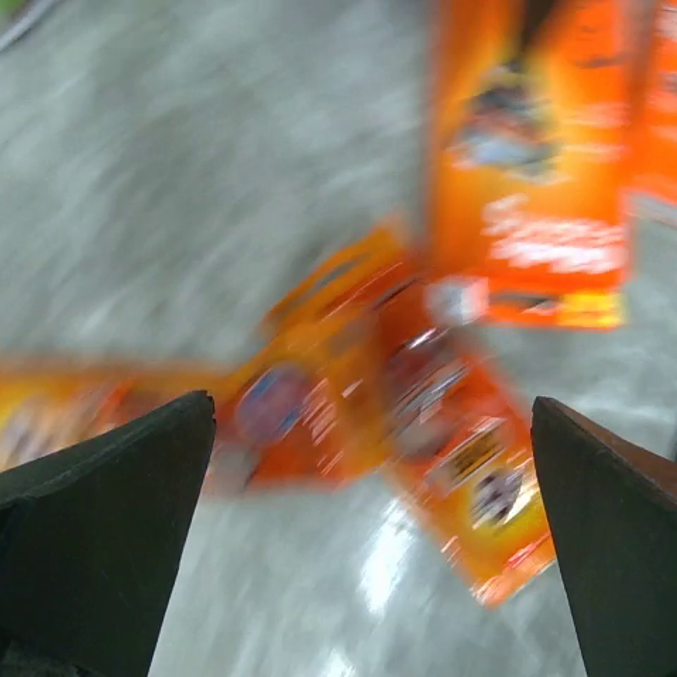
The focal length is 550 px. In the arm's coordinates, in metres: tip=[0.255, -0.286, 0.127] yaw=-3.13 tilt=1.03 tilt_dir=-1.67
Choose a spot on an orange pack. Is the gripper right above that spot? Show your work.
Orange pack: at (531, 99)
Where the gripper would land: (344, 412)
Offset right in the image ≈ 0.090 m
Offset up in the image ≈ 0.156 m
Image right, in the arm's axes = (cos(yaw), sin(yaw)) = (cos(-3.13), sin(-3.13)) = (-1.000, -0.012)
Image up, in the arm's axes = (-sin(yaw), cos(yaw)) = (0.012, -1.000)
Move = offset right · image right + offset up · image up = 0.090 · (-1.000, -0.012) + 0.156 · (0.012, -1.000) = (-0.088, -0.157) m
Goal = tip + move = (0.255, -0.286) + (-0.088, -0.157) = (0.167, -0.443) m
Length of the move = √((-0.088)² + (-0.157)²) = 0.180 m
Lined up (within 0.02 m)? 0.180 ≥ 0.02, so no
